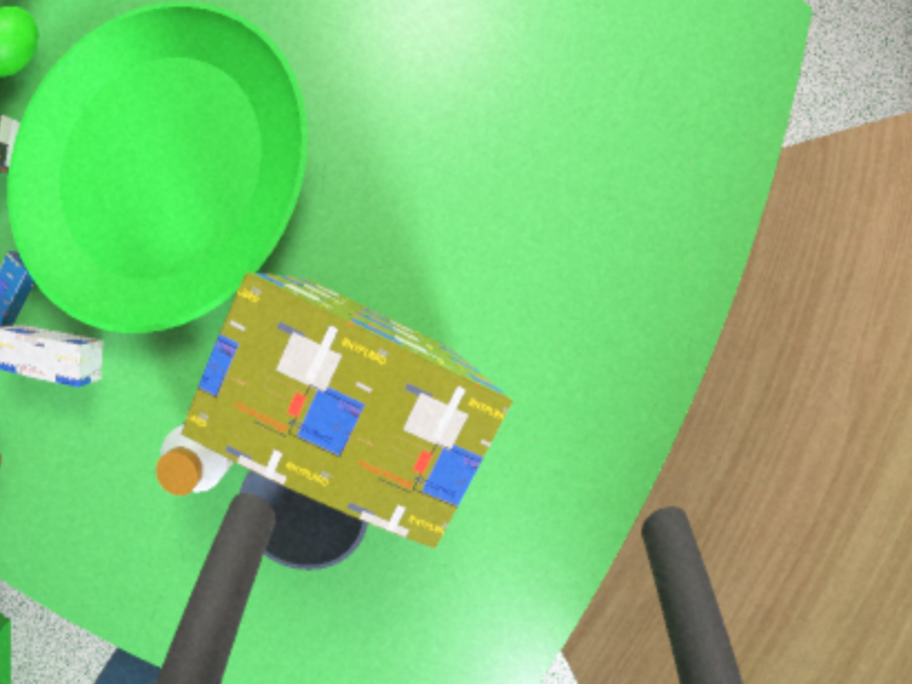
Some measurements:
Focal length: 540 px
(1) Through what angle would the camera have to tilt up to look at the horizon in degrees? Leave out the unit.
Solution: 80
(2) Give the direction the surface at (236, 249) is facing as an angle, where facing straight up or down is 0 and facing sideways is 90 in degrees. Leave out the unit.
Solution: 32
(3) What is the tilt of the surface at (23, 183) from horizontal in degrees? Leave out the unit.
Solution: 39
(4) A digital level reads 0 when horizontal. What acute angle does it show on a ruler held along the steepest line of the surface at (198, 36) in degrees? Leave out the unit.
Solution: 33
